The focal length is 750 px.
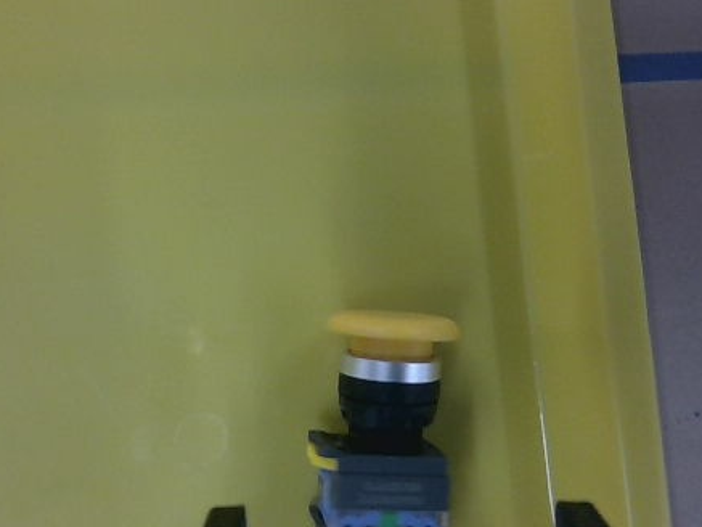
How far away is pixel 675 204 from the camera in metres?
0.254

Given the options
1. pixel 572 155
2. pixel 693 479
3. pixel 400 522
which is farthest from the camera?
pixel 693 479

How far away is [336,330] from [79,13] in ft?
0.402

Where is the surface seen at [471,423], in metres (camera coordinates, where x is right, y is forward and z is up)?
(0.038, 0.237, -0.051)

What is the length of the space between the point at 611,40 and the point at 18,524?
225 mm

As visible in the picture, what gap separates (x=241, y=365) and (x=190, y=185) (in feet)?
0.187

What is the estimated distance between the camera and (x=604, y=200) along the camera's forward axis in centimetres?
22.0

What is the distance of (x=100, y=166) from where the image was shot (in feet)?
0.732

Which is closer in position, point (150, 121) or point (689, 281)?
point (150, 121)

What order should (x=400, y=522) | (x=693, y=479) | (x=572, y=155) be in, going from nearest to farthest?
(x=400, y=522), (x=572, y=155), (x=693, y=479)

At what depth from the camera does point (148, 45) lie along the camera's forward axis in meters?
0.227

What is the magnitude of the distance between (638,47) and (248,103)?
0.435 ft

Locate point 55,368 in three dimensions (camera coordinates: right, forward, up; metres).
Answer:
(-0.087, 0.218, -0.031)

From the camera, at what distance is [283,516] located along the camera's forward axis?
0.226 metres

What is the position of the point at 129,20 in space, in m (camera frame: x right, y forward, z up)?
(-0.067, 0.227, 0.074)

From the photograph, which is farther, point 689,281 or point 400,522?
point 689,281

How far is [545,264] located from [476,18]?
0.272 ft

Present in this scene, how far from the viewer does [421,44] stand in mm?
241

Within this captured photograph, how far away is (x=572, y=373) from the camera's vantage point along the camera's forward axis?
231 mm

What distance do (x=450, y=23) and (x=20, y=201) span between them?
5.69 inches

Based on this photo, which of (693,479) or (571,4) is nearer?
(571,4)

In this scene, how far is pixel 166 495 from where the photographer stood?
0.221 metres

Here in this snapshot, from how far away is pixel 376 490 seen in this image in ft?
0.666
